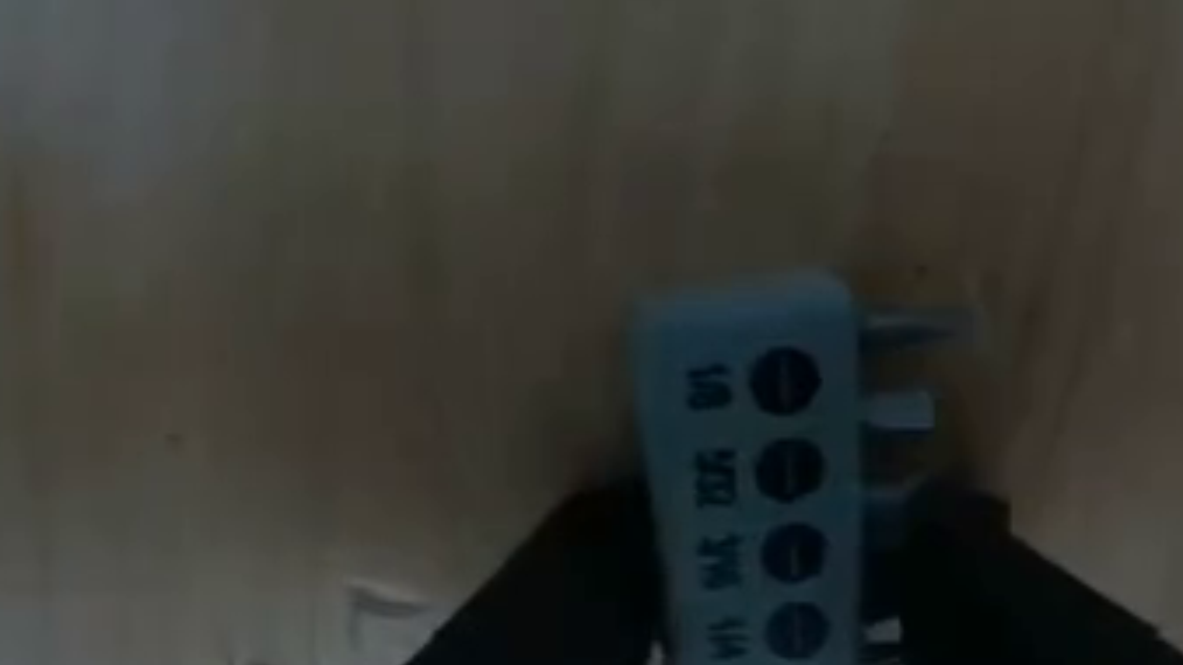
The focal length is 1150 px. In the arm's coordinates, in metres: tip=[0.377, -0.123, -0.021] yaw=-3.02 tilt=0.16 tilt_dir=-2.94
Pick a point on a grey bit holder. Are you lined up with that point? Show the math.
Grey bit holder: at (785, 600)
Where the gripper would land: (743, 536)
Offset right in the picture ~ 0.000 m
Offset up in the picture ~ 0.002 m
Picture right, in the arm's axes = (cos(yaw), sin(yaw)) = (cos(-3.02), sin(-3.02)) = (-0.993, -0.121)
Picture up, in the arm's axes = (-sin(yaw), cos(yaw)) = (0.121, -0.993)
Move = offset right * picture right + offset up * picture up = 0.000 * (-0.993, -0.121) + 0.002 * (0.121, -0.993) = (0.000, -0.002) m
Target = tip + move = (0.377, -0.123) + (0.000, -0.002) = (0.377, -0.125) m
Length of the move = sqrt(0.000**2 + (-0.002)**2) = 0.002 m
Lined up (within 0.02 m)? 0.002 < 0.02, so yes
